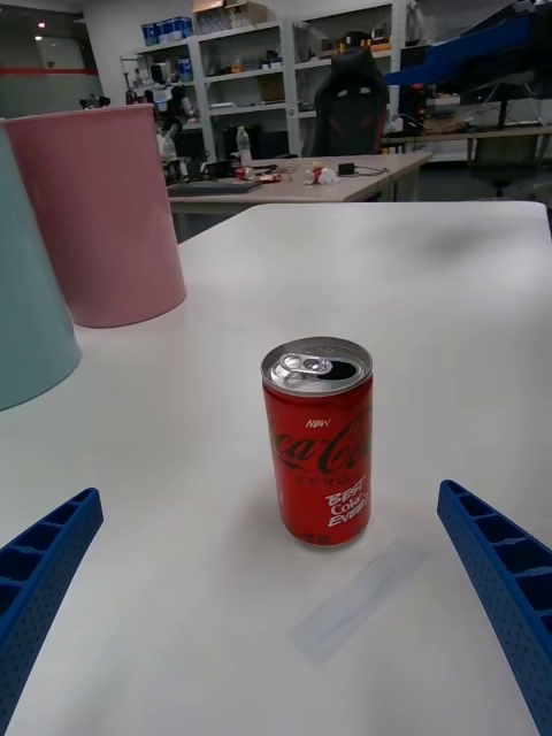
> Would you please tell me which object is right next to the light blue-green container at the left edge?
The pink bin is next to the light blue-green container.
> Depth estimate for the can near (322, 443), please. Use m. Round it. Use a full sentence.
Seen from the camera, the can near (322, 443) lies at a depth of 0.2m.
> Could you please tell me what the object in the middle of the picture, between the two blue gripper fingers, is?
A red Coca-Cola Zero can
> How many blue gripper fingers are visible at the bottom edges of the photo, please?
Two
